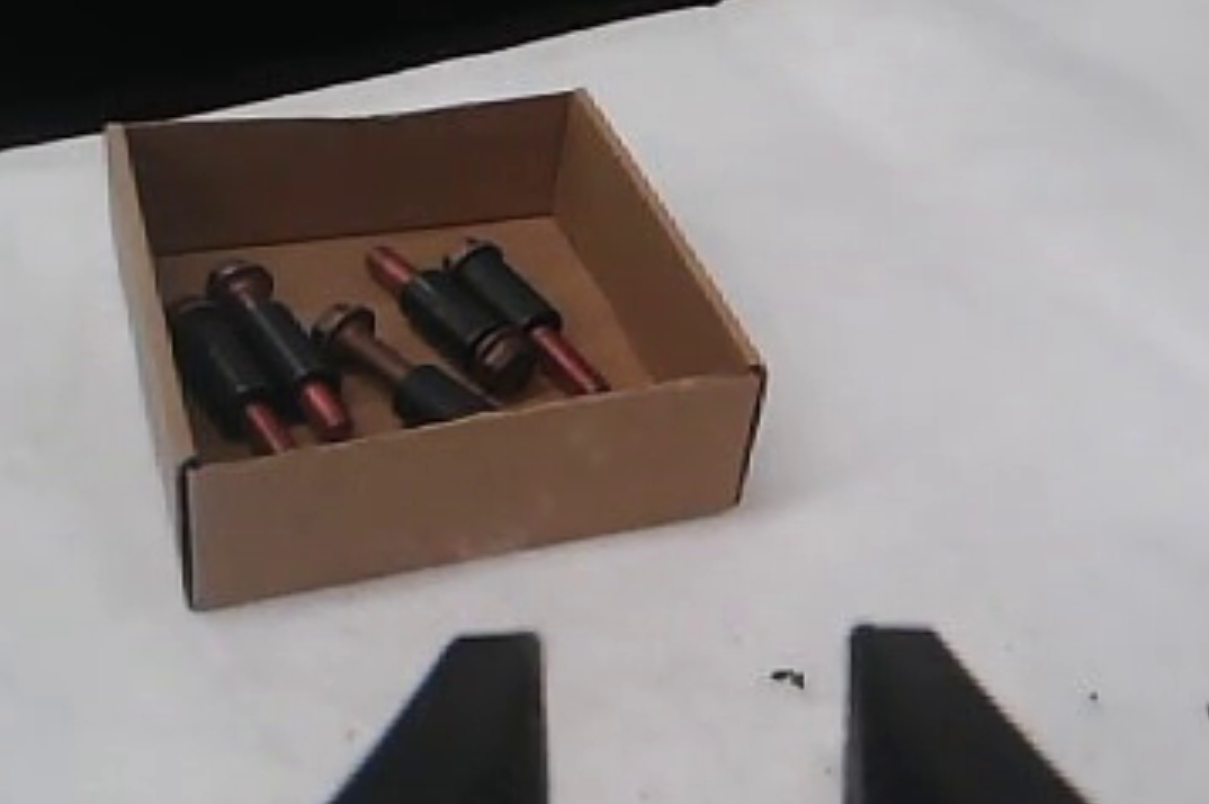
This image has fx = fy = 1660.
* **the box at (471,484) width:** 15.1 centimetres
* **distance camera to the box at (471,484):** 41.4 centimetres
